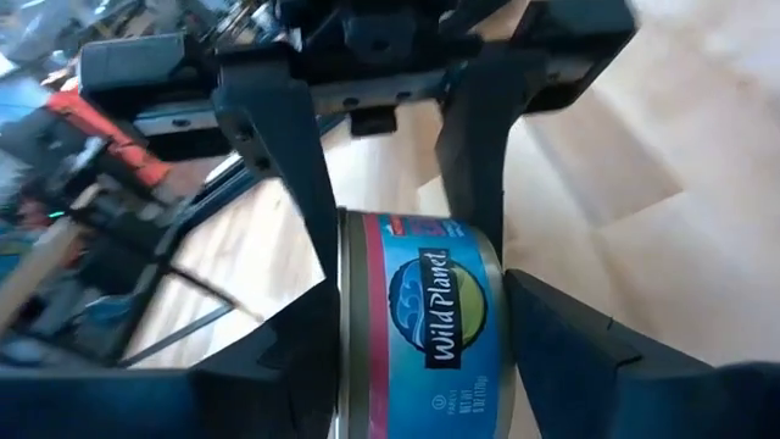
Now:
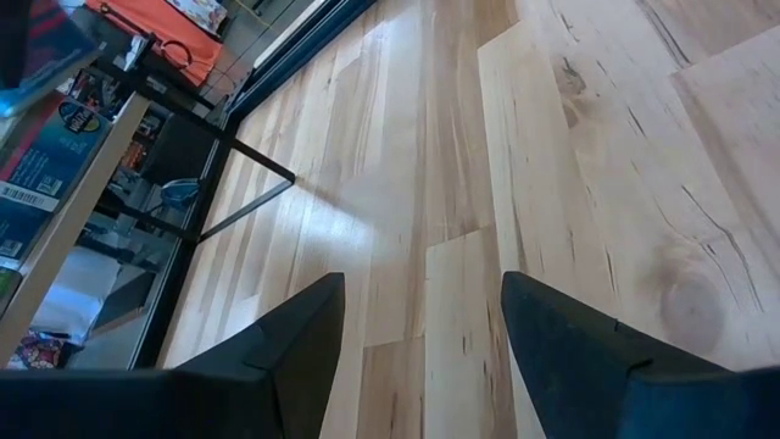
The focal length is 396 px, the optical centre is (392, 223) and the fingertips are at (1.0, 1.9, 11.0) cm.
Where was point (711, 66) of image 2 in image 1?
[620, 229]
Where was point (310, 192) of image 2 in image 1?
[249, 317]
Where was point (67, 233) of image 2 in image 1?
out of view
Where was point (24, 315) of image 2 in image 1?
out of view
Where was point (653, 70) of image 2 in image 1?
[574, 229]
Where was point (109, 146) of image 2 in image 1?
[33, 265]
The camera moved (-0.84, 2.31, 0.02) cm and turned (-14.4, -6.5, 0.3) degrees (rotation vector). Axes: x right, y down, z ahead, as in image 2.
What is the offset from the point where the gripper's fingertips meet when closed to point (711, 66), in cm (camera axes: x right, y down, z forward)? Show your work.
Match in image 1: (620, 229)
Lens distortion: small
Without the rotation = (620, 229) rotated by (14.4, 6.5, -0.3) degrees = (692, 123)
Parallax in y = 123 - 66 = 57 px
Pixels from centre = 123 - 223 = -100 px
Depth = (focal length * move down - pixels from centre * move ahead) / parallax = (396 * 2.31 - (-100) * 0.02) / 57 = (914.76 - (-2)) / 57 = 916.76 / 57 = 16.1 cm
Right of the camera ≈ 13.1 cm
Down from the camera ≈ -6.5 cm
From the fingertips = (right, down, depth) - fingertips = (13.1, -6.5, 16.1) - (1.0, 1.9, 11.0) = (12.1, -8.4, 5.1) cm
Would the fingertips close on that exact spot? no
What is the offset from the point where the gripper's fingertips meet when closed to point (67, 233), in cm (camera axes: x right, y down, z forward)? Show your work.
Match in image 1: out of view, so can't triangulate
Depth ≈ 23.2 cm
Right of the camera ≈ -19.3 cm
Down from the camera ≈ 0.6 cm
From the fingertips = (right, down, depth) - fingertips = (-19.3, 0.6, 23.2) - (1.0, 1.9, 11.0) = (-20.3, -1.3, 12.2) cm
Would the fingertips close on that exact spot? no
